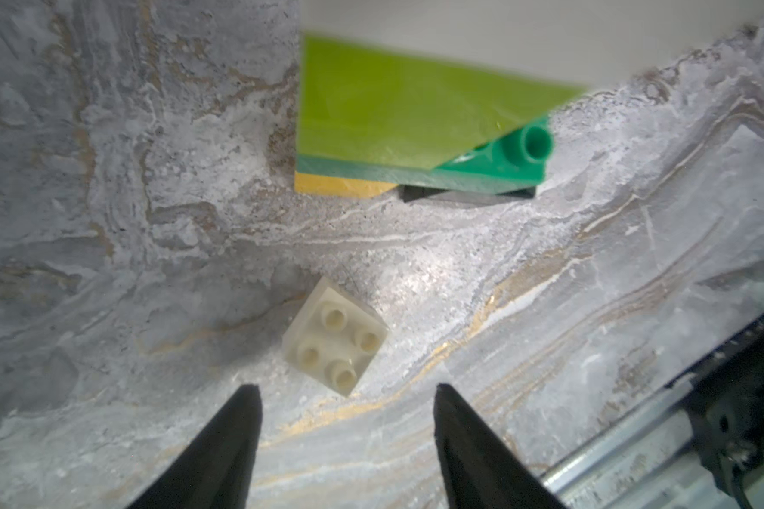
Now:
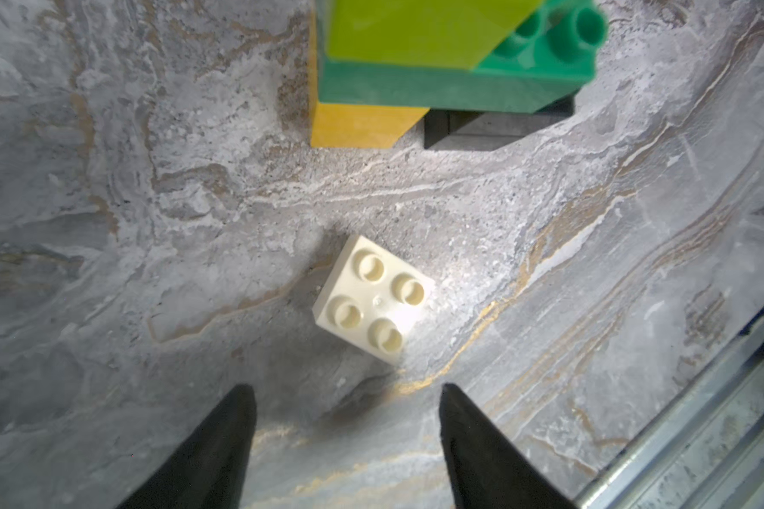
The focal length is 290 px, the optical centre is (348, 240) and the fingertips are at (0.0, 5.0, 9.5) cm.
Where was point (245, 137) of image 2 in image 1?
[235, 179]
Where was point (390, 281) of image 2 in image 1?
[349, 329]
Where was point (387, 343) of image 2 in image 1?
[341, 380]
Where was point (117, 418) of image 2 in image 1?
[106, 413]
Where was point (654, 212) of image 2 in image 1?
[606, 275]
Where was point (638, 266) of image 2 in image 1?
[583, 322]
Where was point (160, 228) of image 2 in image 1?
[152, 255]
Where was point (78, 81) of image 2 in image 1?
[82, 116]
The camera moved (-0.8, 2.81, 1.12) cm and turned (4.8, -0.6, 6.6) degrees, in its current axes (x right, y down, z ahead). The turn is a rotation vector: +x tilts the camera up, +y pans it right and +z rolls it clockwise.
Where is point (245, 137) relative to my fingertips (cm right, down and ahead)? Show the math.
In image 1: (235, 179)
Lens distortion: small
Without the rotation = (235, 179) rotated by (-4.8, 0.6, -6.6) degrees = (235, 217)
Shift in y = 217 − 137 = 80 px
Pixels from centre = 217 − 240 = -23 px
Depth = (focal length × move down − pixels from centre × move ahead) / shift = (290 × 2.81 − (-23) × 1.12) / 80 = (814.9 − (-25.76)) / 80 = 840.66 / 80 = 10.5 cm
Right of the camera ≈ -3.7 cm
Down from the camera ≈ -3.5 cm
From the fingertips = (right, down, depth) − fingertips = (-3.7, -3.5, 10.5) − (0.0, 5.0, 9.5) = (-3.7, -8.5, 1.0) cm
Between the fingers? no
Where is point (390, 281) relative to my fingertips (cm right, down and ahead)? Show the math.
In image 1: (349, 329)
Lens distortion: small
Without the rotation = (349, 329) rotated by (-4.8, 0.6, -6.6) degrees = (364, 355)
Shift in y = 355 − 281 = 74 px
Pixels from centre = 355 − 240 = 115 px
Depth = (focal length × move down − pixels from centre × move ahead) / shift = (290 × 2.81 − 115 × 1.12) / 74 = (814.9 − 128.8) / 74 = 686.1 / 74 = 9.3 cm
Right of the camera = (x − centre x) × depth / focal length = (390 − 348) × 9.3 / 290 = 1.3 cm
Down from the camera = (y − centre y) × depth / focal length = (281 − 240) × 9.3 / 290 = 1.3 cm
From the fingertips = (right, down, depth) − fingertips = (1.3, 1.3, 9.3) − (0.0, 5.0, 9.5) = (1.3, -3.7, -0.2) cm
Between the fingers? no
